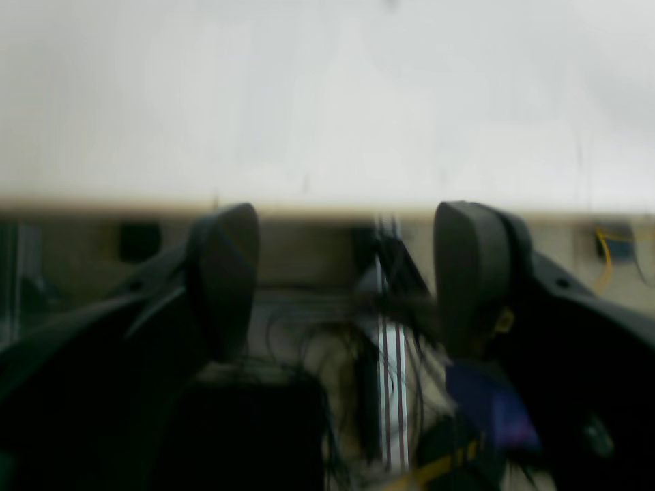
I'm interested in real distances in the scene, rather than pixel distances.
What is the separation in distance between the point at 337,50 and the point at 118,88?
85 millimetres

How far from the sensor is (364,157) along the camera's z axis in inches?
5.71

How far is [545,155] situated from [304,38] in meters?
0.11

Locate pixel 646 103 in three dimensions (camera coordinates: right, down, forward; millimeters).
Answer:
(146, -65, 157)

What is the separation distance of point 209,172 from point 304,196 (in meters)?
0.04

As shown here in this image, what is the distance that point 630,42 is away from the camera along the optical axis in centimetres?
15.8

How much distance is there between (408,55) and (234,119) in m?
0.08

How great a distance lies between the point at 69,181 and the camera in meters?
0.14

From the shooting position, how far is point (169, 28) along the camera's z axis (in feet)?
0.49

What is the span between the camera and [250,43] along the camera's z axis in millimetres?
150

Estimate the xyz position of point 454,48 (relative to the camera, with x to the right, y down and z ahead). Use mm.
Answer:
(55, -84, 155)

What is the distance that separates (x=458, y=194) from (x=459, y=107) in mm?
38

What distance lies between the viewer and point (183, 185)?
0.467ft

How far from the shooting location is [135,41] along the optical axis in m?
0.15

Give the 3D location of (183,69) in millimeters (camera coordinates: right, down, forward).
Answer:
(-55, -68, 148)

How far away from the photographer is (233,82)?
14.8 centimetres

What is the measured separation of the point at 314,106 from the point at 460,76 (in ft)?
0.21

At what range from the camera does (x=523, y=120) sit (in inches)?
6.07
